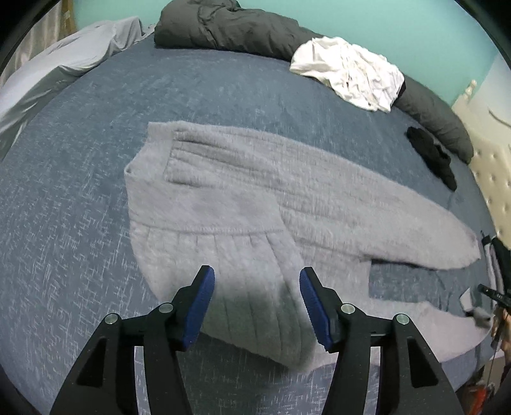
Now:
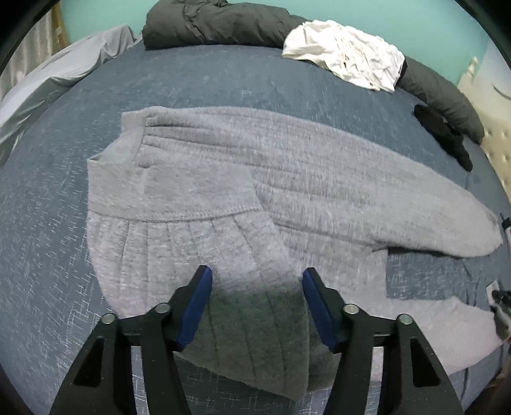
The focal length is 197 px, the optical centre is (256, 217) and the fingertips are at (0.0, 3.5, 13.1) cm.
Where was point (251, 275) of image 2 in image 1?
[277, 279]
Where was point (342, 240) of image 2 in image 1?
[339, 253]
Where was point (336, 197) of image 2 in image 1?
[335, 218]
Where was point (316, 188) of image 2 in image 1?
[320, 210]
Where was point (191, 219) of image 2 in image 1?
[235, 233]
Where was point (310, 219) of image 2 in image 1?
[317, 237]
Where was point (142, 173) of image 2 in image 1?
[188, 192]
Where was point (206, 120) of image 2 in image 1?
[231, 142]
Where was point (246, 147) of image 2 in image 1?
[266, 171]
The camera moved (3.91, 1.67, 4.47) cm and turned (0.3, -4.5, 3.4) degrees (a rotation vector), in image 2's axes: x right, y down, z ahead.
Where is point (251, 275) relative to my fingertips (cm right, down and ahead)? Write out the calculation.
Same point in image 1: (277, 279)
Lens distortion: small
With the camera's turn undone = (277, 279) rotated by (-0.3, 4.5, -3.4) degrees = (297, 279)
Shift in x = 297 − 251 = 46 px
Pixels from centre = 297 − 256 = 41 px
Depth = (focal length × move right − pixels from centre × move ahead) ÷ shift = (197 × 3.91 − 41 × 4.47) ÷ 46 = (770.27 − 183.27) ÷ 46 = 587 ÷ 46 = 12.8 cm
Right of the camera ≈ -0.3 cm
Down from the camera ≈ 4.0 cm
Offset = (right, down, depth) − fingertips = (-0.3, 4.0, 12.8) − (0.0, 3.5, 13.1) = (-0.3, 0.5, -0.3) cm
Would closing now pinch that exact spot? yes
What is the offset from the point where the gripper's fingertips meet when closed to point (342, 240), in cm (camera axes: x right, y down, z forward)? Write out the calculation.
Same point in image 1: (339, 253)
Lens distortion: too large to triangulate
Depth ≈ 15.8 cm
Right of the camera ≈ 7.4 cm
Down from the camera ≈ 2.0 cm
Offset = (right, down, depth) − fingertips = (7.4, 2.0, 15.8) − (0.0, 3.5, 13.1) = (7.4, -1.5, 2.7) cm
Would closing now pinch that exact spot? no
